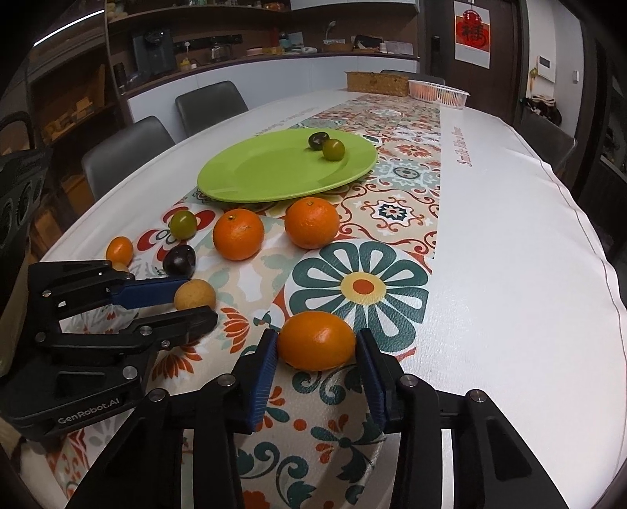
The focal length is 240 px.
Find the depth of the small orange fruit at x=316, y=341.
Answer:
about 105 millimeters
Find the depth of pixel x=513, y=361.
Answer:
about 108 millimeters
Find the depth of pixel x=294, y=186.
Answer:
about 233 millimeters
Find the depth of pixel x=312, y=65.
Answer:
about 1508 millimeters
